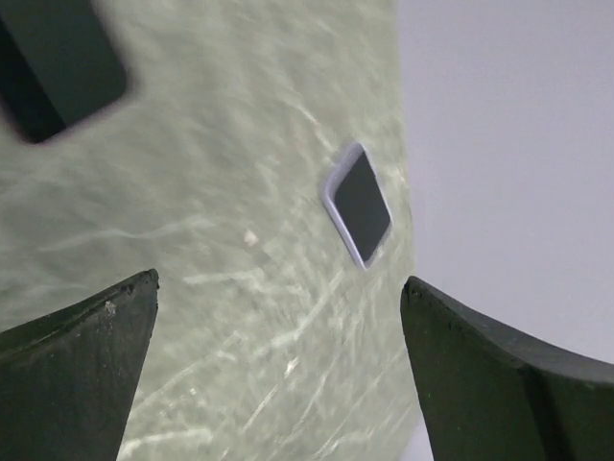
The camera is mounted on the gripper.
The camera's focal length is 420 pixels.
**Which lies at the greater depth: point <23, 215> or point <352, 415>?**
point <352, 415>

**Give the 3D distance separating point <23, 215> and point <457, 310>. Answer in centimetres. Write numbers in words.**
twenty-one centimetres

**which is deeper point <537, 123> or point <457, 310>**
point <537, 123>

**Distance of point <70, 252> from the lens, in centimetres? Write numbers in words.**
twenty-three centimetres

**For this image, determine the depth of point <565, 84>. Answer in centimetres. Write numbers in words.**
thirty-nine centimetres

**Depth to point <173, 132>, please. Answer in centimetres. Write numbers in words.**
twenty-six centimetres

